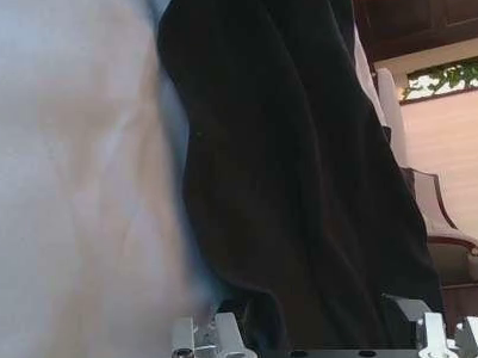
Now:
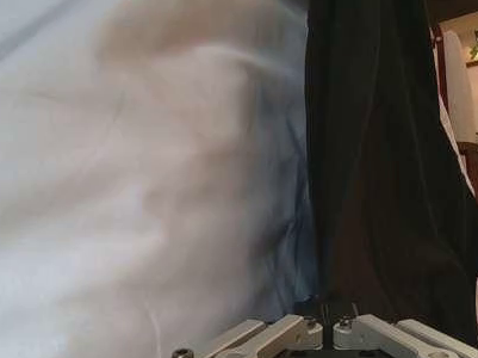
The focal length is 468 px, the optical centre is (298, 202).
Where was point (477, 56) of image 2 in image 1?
[409, 96]
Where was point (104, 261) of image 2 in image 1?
out of view
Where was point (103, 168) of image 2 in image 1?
out of view
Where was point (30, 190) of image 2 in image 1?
out of view
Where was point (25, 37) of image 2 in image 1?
out of view
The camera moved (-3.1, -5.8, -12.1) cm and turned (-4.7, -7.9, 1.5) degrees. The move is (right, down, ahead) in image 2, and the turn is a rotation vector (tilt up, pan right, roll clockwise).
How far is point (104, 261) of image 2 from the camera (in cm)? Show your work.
In image 1: out of view, so can't triangulate
Depth: about 18.9 cm
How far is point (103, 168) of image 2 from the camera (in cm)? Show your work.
In image 1: out of view, so can't triangulate
Depth: about 20.1 cm
